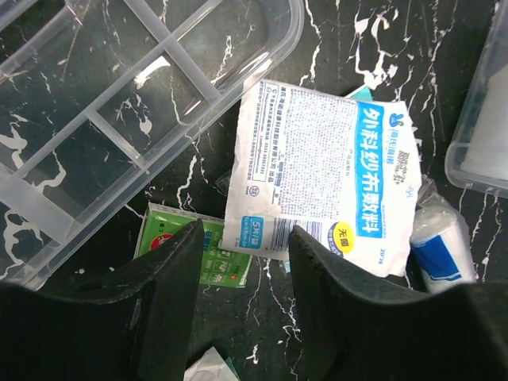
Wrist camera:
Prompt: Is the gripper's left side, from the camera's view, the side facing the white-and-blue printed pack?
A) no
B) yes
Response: A

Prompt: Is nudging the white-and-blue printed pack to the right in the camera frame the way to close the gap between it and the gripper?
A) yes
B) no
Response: B

